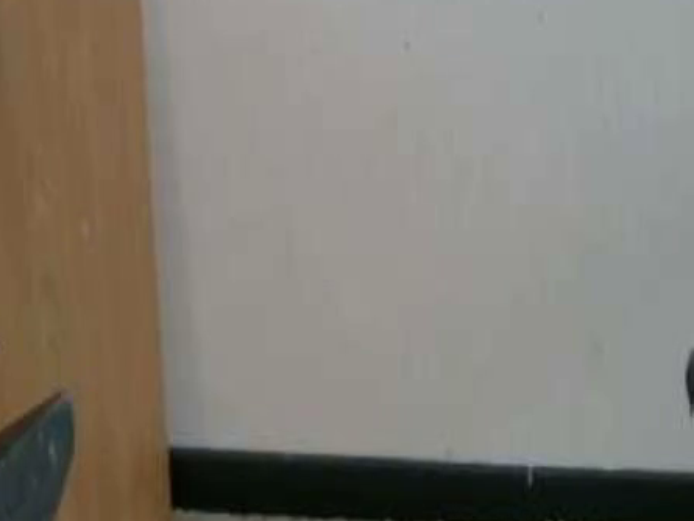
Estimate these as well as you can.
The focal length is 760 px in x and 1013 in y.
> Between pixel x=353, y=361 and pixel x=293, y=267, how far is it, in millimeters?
I get 88 mm.
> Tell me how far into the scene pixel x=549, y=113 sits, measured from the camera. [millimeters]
I'd estimate 643 mm.
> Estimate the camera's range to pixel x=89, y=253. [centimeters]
Close to 47.7 cm.
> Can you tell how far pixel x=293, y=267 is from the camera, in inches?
26.8 in.
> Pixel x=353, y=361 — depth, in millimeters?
It's 707 mm away.
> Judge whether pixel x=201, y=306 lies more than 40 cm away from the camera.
Yes
